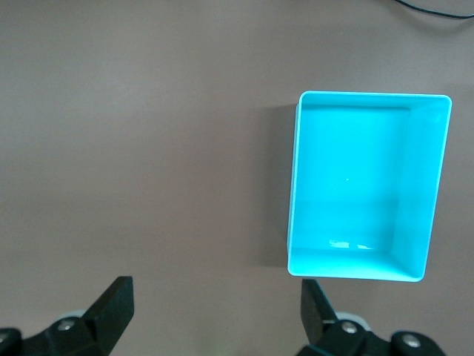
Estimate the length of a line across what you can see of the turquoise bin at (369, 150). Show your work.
Real span ≈ 32.0 cm
Edges: (362, 277), (374, 93)
Span in pixels = √((374 − 362)² + (277 − 93)²) = 184 px
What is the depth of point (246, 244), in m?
0.614
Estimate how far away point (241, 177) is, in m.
0.589
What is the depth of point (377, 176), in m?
0.576
